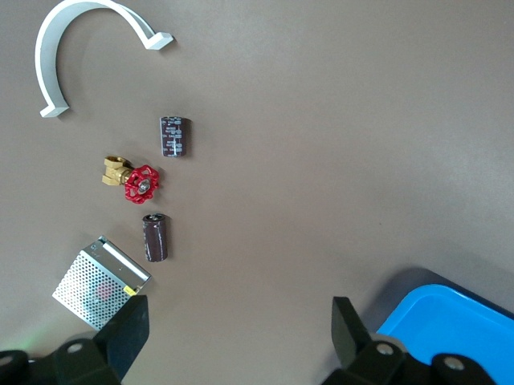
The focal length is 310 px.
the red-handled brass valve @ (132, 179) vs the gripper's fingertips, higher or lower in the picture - Higher.
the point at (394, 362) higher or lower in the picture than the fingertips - Lower.
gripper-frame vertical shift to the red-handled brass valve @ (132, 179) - 6.3 centimeters up.
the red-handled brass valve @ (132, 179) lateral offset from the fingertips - 14.5 centimeters to the left.
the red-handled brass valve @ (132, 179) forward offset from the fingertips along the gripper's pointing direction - 22.1 centimeters.
